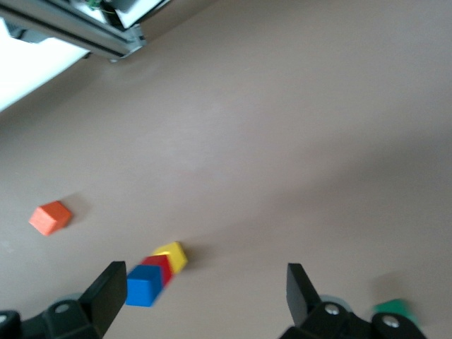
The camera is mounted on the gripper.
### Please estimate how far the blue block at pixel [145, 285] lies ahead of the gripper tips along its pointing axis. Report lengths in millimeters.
250 mm

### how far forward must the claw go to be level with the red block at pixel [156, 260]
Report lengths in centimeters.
32.7 cm

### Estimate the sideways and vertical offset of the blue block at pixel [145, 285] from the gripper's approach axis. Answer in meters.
left by 0.117 m, then down by 0.151 m

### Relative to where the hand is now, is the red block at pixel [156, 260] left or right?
left

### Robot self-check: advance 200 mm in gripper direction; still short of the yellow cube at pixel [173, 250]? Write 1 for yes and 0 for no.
1

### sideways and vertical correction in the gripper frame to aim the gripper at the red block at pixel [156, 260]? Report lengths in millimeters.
left by 118 mm, then down by 146 mm

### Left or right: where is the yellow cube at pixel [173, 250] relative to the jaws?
left

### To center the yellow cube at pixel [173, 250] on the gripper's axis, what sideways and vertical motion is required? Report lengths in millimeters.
left by 96 mm, then down by 147 mm

